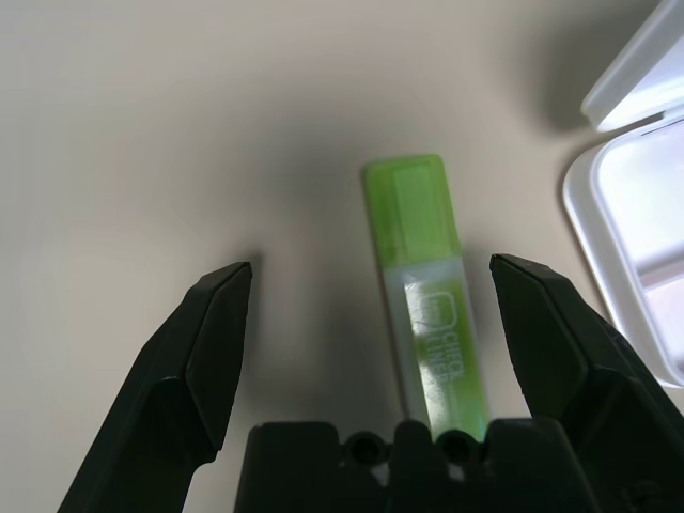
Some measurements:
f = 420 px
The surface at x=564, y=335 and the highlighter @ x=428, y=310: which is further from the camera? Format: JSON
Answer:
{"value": "highlighter @ x=428, y=310"}
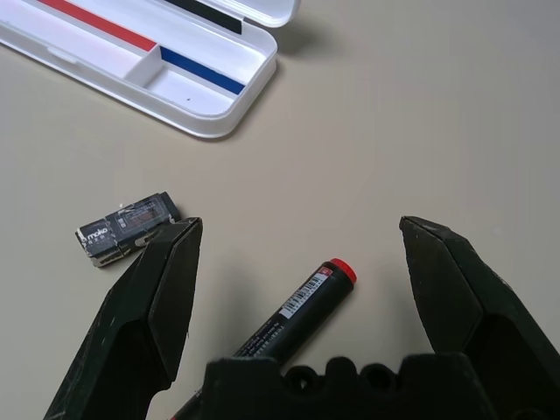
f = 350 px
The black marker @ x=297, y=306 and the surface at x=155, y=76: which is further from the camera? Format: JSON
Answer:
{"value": "surface at x=155, y=76"}
